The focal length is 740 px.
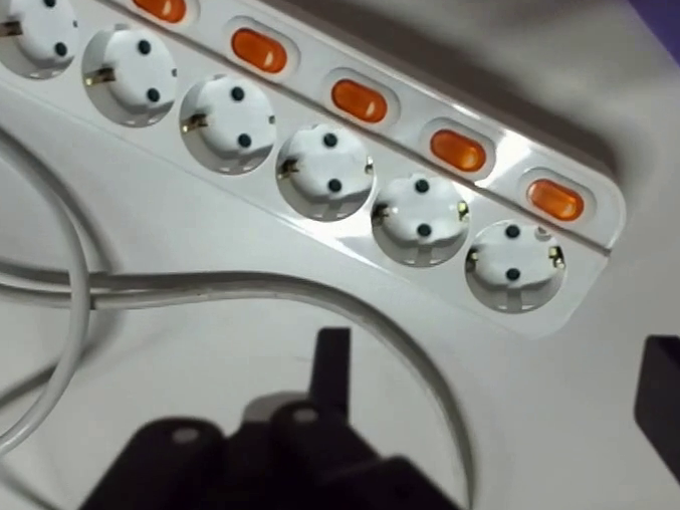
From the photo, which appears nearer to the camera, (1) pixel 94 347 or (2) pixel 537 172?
(2) pixel 537 172

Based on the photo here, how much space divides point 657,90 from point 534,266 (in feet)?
0.278

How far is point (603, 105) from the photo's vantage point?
0.982ft

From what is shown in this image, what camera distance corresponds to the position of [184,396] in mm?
384

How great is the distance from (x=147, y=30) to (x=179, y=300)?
12.6 cm

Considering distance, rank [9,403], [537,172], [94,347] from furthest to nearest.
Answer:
[9,403], [94,347], [537,172]

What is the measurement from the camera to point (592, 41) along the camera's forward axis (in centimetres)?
29.2

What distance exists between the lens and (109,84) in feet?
1.021

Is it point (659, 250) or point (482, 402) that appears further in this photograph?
point (482, 402)

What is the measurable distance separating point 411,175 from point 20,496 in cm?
30.4

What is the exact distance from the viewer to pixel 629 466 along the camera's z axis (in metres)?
0.356

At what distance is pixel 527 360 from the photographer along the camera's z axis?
34.5 cm

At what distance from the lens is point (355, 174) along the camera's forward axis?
0.999 ft

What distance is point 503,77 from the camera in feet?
0.992

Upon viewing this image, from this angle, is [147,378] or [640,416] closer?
[640,416]

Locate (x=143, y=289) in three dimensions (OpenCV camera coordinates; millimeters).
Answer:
(-97, 17, 367)

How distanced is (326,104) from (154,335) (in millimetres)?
160

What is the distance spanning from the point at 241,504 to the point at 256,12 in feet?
0.686

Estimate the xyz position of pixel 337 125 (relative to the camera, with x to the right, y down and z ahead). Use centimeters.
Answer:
(-0.1, -4.9, 28.3)

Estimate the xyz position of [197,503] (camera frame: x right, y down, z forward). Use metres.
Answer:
(-0.020, 0.035, 0.103)

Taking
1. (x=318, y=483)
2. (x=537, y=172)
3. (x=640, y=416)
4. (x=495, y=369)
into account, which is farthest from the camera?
(x=495, y=369)

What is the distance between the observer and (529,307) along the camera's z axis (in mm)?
298

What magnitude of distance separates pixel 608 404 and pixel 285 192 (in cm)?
18.4
